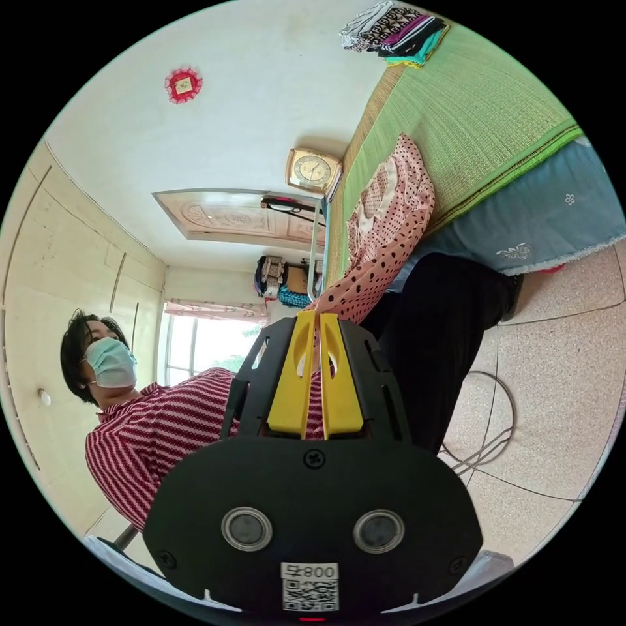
Operator: At what distance from the camera does point column 200, row 276 appear (feet)? Just the number.
Robot: 10
Operator: Depth of point column 300, row 160 from the viewer (feet)? Just the number.
Robot: 3
Operator: is point column 220, row 274 nearer to camera compared to point column 283, row 189
Robot: no
Operator: Point column 168, row 238 vs point column 175, row 374, which is nearer the lens?
Robot: point column 168, row 238
Operator: How distant is point column 175, row 374 from point column 200, row 276 (feet)? Just the number.
Robot: 7
